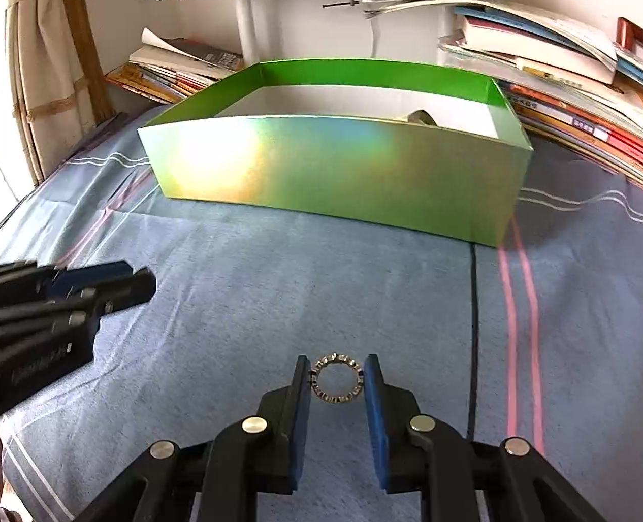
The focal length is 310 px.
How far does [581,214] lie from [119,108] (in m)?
0.791

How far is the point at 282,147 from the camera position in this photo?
0.180 m

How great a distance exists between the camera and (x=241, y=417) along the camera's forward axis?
124 mm

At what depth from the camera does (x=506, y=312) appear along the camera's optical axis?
0.145 m

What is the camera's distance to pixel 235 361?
0.145 metres

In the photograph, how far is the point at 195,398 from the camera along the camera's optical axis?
132 millimetres

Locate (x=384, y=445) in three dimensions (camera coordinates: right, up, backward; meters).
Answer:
(0.016, -0.046, -0.068)

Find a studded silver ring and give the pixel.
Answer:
[336,380]

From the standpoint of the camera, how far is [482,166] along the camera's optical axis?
14.5cm

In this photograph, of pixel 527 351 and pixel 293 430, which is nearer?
pixel 293 430

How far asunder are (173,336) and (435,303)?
144 mm

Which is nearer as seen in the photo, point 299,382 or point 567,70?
point 299,382

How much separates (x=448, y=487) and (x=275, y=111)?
0.395 metres

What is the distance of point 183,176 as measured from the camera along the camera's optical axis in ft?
0.751

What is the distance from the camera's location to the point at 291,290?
0.172 metres

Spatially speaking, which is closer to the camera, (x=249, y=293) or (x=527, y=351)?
(x=527, y=351)

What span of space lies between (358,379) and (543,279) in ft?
0.416

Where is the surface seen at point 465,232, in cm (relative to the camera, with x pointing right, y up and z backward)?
(8.9, 1.9, -17.9)
